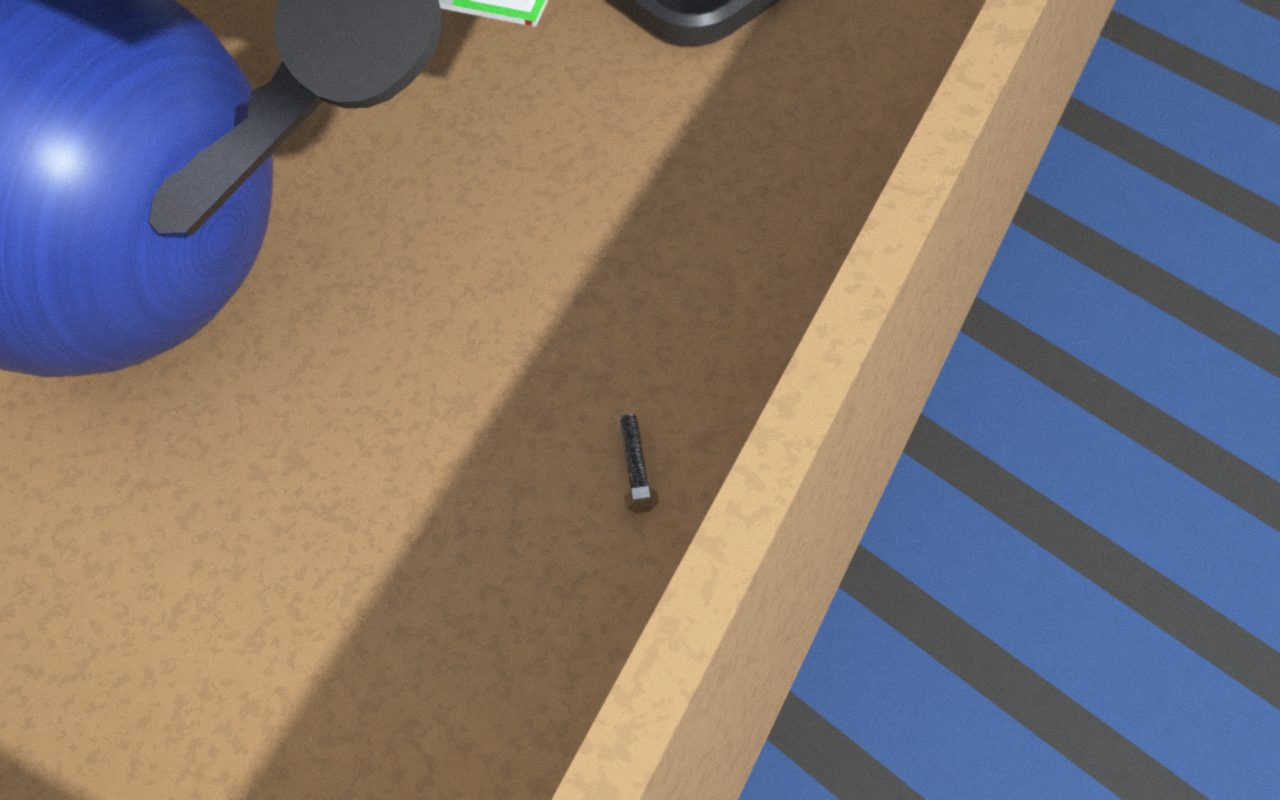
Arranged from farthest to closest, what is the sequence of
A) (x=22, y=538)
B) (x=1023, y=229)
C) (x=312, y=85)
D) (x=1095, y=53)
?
(x=1095, y=53), (x=1023, y=229), (x=22, y=538), (x=312, y=85)

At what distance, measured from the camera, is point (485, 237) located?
24.5cm

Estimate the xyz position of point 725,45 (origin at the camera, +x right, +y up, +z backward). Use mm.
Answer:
(17, 72, -269)

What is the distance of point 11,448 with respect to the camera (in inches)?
8.86

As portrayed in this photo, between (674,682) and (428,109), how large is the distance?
170mm

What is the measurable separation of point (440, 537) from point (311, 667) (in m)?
0.028

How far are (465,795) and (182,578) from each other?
0.059 m

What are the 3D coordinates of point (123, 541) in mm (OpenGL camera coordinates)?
(-84, -23, -214)

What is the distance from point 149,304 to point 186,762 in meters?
0.068

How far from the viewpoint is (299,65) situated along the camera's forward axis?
0.188m

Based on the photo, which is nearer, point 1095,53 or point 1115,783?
point 1115,783

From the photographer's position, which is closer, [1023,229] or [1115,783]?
[1115,783]

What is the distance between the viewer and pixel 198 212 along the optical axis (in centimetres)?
18.9

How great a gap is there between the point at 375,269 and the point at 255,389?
3.1 centimetres

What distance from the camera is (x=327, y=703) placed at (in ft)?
0.650

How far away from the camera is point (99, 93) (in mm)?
186

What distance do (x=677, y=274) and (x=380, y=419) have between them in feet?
0.192

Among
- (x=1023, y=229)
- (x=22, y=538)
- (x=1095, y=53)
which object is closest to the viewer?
(x=22, y=538)

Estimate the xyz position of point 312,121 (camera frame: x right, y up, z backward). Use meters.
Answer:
(-0.065, 0.055, -0.263)

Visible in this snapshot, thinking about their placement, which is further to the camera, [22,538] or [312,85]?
[22,538]

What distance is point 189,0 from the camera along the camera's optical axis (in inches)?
11.16

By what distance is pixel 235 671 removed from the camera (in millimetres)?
202

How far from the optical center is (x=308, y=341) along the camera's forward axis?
23.4cm
